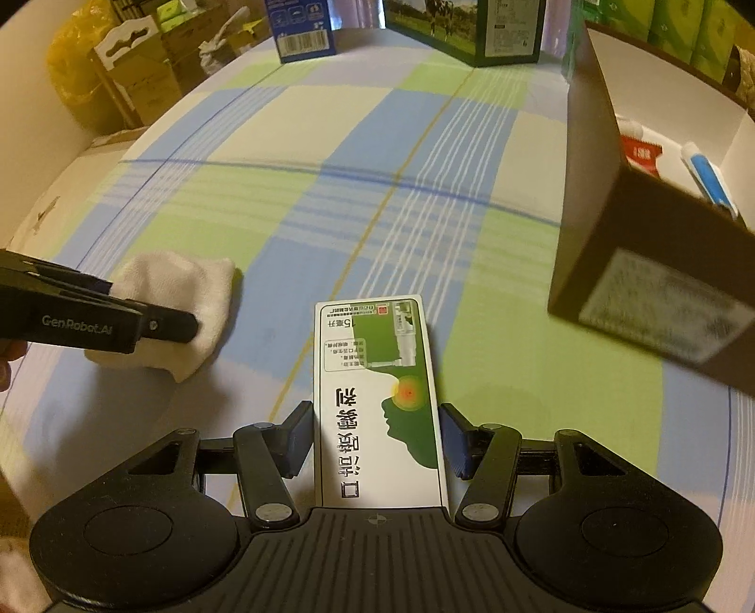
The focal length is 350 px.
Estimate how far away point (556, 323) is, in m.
0.198
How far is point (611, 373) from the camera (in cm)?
17.8
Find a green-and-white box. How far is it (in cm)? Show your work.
Pixel: (378, 452)
Endpoints: (314, 404), (436, 401)
Apparent span = √((436 − 314)² + (404 − 401)²) = 122 px
Physical span ≈ 4.8 cm
Distance = focal length × physical span ÷ apparent span = 350 × 4.8 ÷ 122 = 13.8 cm
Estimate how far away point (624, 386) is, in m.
0.173
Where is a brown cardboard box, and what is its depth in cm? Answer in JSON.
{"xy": [656, 269], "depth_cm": 12.7}
